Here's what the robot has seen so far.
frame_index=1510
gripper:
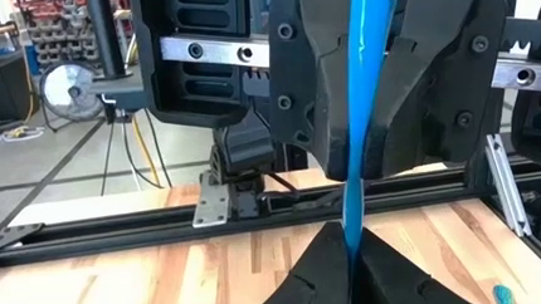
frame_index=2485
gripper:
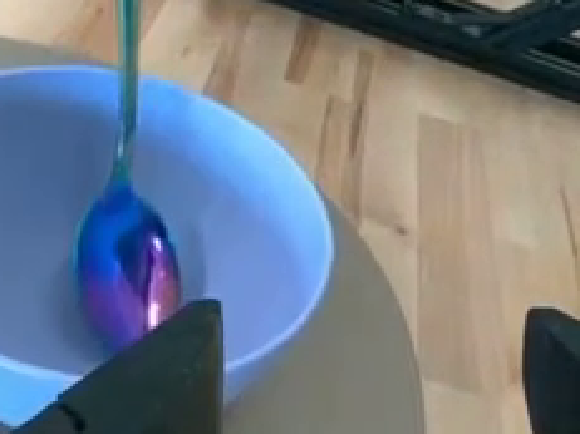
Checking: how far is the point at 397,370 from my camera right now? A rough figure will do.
348 millimetres

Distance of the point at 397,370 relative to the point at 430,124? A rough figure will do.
208 millimetres

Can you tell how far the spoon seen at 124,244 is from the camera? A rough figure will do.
294 millimetres

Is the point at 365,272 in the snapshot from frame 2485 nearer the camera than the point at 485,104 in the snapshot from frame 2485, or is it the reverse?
the point at 365,272 in the snapshot from frame 2485

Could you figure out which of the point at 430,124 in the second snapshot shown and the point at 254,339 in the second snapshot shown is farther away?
the point at 430,124 in the second snapshot shown

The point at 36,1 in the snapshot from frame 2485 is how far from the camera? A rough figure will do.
486 millimetres

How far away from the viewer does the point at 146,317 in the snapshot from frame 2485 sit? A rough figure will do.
283 millimetres

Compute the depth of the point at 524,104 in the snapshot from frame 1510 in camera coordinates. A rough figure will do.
146 millimetres

